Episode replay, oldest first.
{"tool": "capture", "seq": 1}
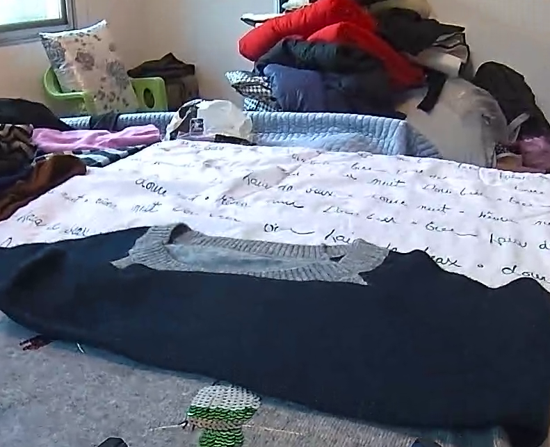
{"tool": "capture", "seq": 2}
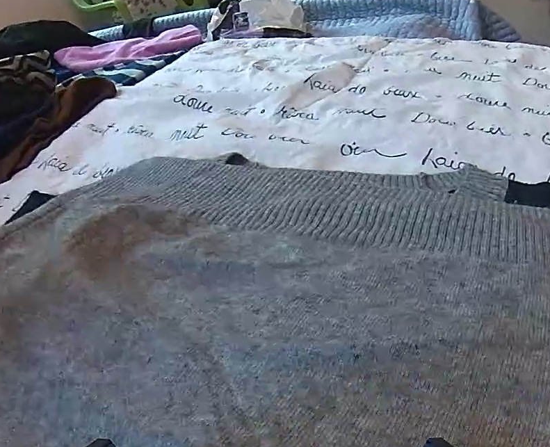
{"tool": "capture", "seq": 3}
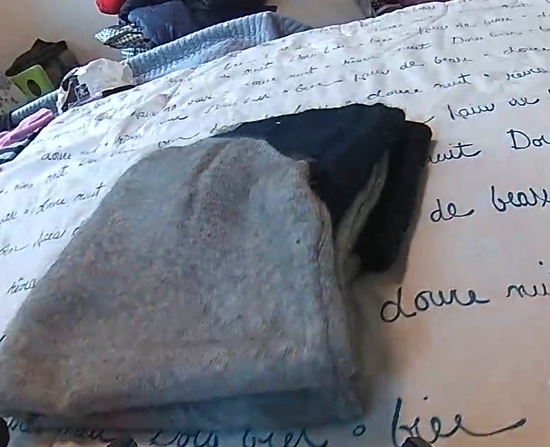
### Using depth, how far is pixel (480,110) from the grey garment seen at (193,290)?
Straight line: 25.6 centimetres.

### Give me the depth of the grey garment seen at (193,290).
Roughly 24.1 centimetres.

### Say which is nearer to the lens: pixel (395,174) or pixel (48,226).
Pixel (395,174) is nearer.

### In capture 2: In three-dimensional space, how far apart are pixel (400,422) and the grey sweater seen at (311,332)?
Close to 5.8 centimetres.

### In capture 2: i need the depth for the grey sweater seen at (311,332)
20.9 centimetres, roughly.

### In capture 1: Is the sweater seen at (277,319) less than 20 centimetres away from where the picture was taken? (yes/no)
no

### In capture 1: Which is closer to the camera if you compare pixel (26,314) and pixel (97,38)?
Pixel (26,314) is in front.

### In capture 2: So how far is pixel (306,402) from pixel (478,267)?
Around 10.7 centimetres.

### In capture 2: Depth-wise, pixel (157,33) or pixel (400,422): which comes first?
Pixel (400,422) sits closer.

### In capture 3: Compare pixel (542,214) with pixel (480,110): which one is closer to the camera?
The nearer one is pixel (542,214).

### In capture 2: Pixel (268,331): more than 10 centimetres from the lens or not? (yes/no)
yes

